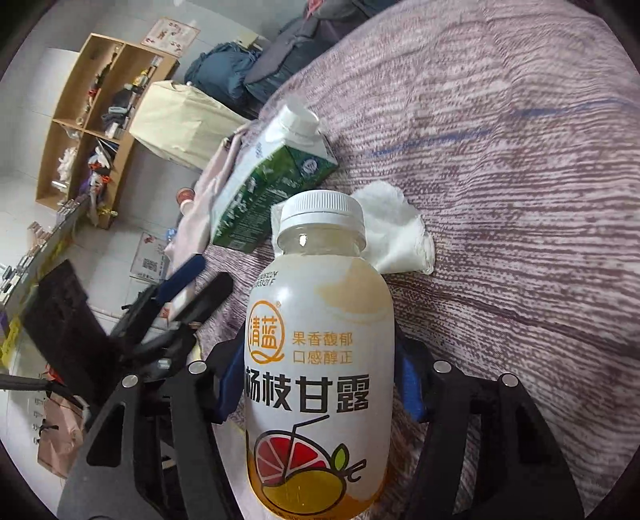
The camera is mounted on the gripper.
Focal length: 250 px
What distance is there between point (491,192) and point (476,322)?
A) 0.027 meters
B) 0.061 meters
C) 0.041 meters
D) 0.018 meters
B

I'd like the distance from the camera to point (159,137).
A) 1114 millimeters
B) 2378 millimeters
A

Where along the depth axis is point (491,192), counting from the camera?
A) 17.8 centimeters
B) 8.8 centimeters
B

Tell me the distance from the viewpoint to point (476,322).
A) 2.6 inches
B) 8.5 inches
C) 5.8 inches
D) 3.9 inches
D

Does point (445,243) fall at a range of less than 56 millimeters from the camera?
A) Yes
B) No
B

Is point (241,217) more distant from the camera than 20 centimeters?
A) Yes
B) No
B

